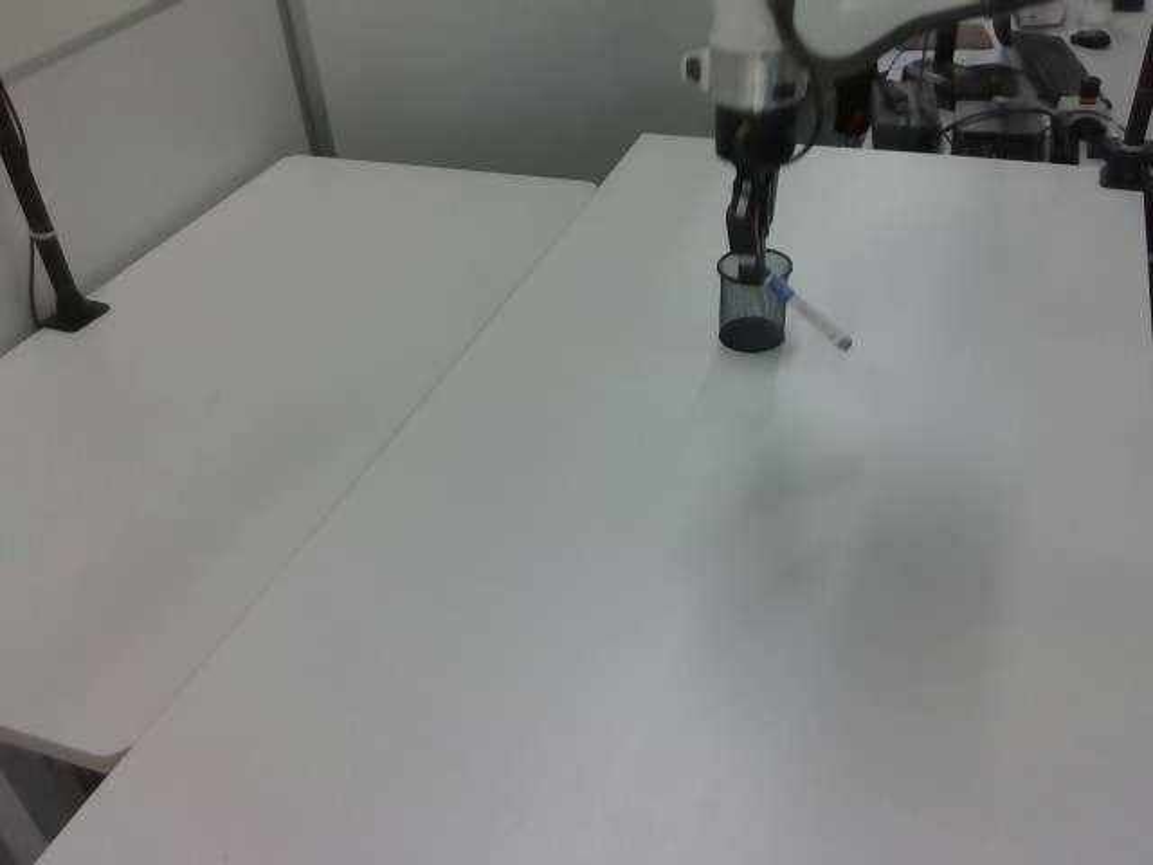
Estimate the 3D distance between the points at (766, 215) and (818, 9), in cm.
24.7
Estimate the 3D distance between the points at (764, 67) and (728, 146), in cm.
8.3
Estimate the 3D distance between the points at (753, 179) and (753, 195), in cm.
1.5
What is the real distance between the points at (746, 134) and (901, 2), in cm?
20.7
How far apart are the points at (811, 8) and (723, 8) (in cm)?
13.8
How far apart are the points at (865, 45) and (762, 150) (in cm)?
17.6
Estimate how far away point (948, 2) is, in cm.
80.5
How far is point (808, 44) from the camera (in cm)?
84.4
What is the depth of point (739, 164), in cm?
101.0
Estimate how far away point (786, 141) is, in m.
1.000
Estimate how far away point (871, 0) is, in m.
0.811
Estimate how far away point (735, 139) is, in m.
0.999
